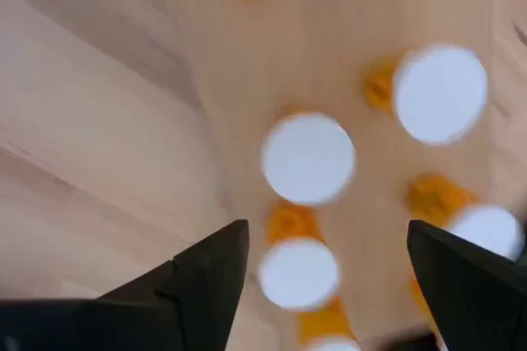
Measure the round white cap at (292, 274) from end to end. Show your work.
Physical size ≈ 4.5 cm
Edge pixels: (259, 274), (339, 274)
Size in pixels = 339 - 259 = 80 px
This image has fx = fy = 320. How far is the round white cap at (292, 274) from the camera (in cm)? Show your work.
Distance from the camera = focal length · physical size / size in pixels = 320 · 4.5 / 80 = 18.0 cm
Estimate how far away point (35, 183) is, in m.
0.249
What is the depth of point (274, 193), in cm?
22.8
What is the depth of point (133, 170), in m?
0.255
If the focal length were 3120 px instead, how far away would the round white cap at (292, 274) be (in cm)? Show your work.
Distance from the camera = focal length · physical size / size in pixels = 3120 · 4.5 / 80 = 175.5 cm
